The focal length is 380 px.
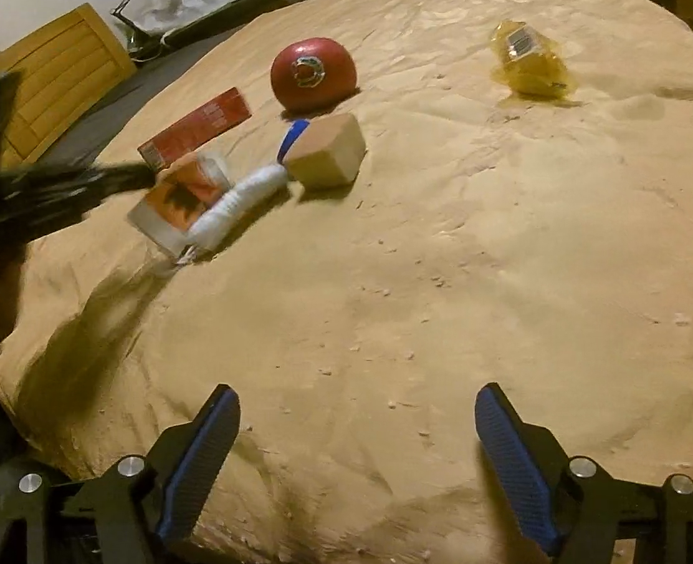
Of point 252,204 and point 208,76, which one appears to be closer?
point 252,204

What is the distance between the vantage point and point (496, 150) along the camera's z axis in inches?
8.27

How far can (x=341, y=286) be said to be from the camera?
0.184 metres

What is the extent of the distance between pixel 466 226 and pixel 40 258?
536 millimetres

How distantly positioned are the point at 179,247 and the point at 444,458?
0.695 feet

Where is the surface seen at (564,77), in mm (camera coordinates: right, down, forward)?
(150, -141, 203)

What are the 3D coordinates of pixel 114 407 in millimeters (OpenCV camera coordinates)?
(-143, 76, 193)

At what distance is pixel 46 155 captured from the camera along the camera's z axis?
1.026 metres

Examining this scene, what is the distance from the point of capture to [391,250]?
0.616 feet

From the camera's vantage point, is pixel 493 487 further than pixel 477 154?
No

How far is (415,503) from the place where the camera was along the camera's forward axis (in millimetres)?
115

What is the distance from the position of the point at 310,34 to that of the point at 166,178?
548 mm

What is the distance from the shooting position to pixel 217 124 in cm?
35.5

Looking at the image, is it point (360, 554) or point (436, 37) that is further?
point (436, 37)

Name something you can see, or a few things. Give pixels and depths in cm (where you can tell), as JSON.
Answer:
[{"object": "red box", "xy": [198, 128], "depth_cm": 35.3}, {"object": "tan cover", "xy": [482, 268], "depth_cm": 16.3}, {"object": "yellow wrapper", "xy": [531, 59], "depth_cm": 20.5}, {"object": "tan block", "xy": [327, 151], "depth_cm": 21.7}, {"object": "wooden headboard", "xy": [45, 68]}, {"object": "red round tin", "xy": [313, 72], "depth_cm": 28.3}]

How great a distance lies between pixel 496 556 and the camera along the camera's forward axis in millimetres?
95

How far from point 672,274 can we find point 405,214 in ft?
0.462

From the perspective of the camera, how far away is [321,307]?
0.180 meters
